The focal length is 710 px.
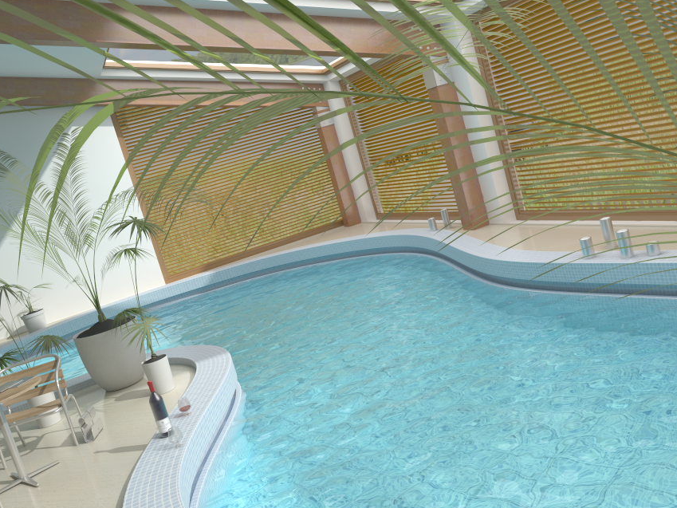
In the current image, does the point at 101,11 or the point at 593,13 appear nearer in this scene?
the point at 101,11

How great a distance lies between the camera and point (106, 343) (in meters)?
7.12

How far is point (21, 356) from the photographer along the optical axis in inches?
474

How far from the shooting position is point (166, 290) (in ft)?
44.1

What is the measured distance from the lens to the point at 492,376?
5.55m

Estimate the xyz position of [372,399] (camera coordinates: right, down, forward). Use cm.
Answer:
(28, 119, 579)

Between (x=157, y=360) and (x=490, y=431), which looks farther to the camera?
(x=157, y=360)

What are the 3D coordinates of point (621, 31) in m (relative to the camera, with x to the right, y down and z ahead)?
(0.17, -0.14, 0.43)

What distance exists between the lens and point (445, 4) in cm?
41

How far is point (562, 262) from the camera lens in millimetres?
6985

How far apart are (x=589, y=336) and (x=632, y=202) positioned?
11.9m

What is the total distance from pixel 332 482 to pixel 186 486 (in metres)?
0.96

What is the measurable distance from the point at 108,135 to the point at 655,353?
11.3m

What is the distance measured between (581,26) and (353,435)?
5891 millimetres

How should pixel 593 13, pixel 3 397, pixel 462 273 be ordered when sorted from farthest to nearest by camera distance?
pixel 462 273, pixel 593 13, pixel 3 397

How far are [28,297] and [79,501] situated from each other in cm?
893

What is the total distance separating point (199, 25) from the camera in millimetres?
9000

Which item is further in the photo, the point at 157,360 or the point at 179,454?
the point at 157,360

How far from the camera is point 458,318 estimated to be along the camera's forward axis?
7.31 meters

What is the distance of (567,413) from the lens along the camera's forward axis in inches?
180

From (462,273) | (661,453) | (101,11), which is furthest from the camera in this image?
(462,273)

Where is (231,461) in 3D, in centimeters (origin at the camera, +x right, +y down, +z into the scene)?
(-81, 157, 537)

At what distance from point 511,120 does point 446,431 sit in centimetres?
648
